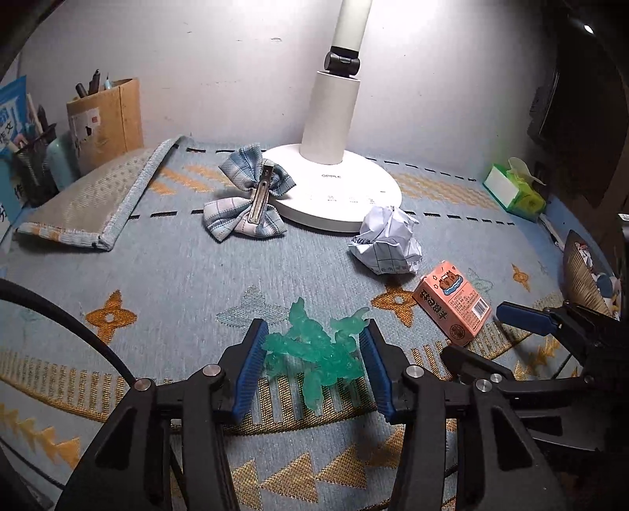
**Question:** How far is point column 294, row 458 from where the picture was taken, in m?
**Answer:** ~0.088 m

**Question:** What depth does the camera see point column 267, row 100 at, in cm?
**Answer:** ~25.0 cm

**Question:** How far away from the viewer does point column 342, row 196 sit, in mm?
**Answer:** ~210 mm

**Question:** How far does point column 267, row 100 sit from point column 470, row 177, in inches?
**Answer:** ~16.1 in

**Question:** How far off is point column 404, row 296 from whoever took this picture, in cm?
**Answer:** ~16.7 cm

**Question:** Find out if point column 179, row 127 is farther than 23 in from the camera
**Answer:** Nope

